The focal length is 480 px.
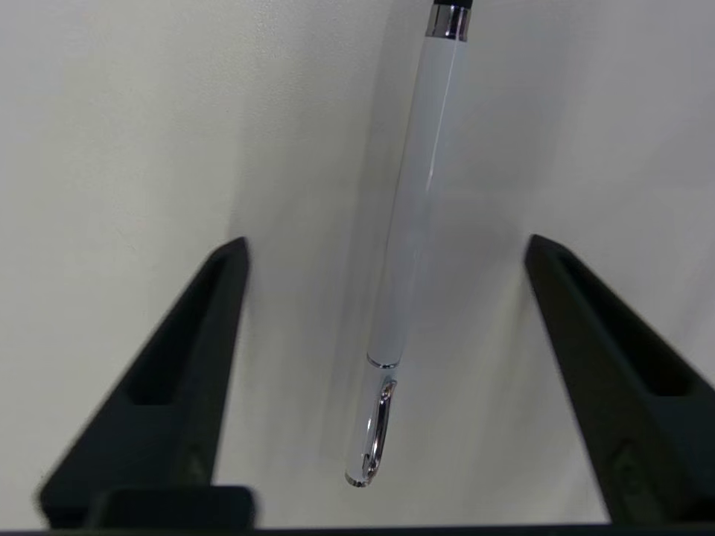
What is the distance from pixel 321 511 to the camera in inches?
6.58

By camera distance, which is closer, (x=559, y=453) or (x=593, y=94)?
(x=593, y=94)

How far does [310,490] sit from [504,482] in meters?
0.066

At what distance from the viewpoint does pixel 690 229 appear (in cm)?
12.5

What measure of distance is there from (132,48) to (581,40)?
10.0 cm

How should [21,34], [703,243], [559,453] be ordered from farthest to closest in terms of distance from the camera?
[559,453] → [703,243] → [21,34]

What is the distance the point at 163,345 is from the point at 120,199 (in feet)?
0.178

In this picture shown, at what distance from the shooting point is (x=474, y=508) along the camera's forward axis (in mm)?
167

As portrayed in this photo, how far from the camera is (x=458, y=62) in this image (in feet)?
0.353

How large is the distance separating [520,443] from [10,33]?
17.6 cm

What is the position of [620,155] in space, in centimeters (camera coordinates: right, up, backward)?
(6.4, 2.7, -11.7)

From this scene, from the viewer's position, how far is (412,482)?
0.530 ft

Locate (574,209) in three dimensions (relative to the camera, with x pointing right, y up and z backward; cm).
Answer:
(5.5, 1.5, -12.2)

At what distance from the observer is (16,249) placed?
127 millimetres

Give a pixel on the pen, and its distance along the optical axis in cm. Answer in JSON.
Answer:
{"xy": [406, 224], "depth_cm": 12.2}

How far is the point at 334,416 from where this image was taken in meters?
0.150

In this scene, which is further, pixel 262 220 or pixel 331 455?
pixel 331 455

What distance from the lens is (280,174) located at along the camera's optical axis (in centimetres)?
11.9
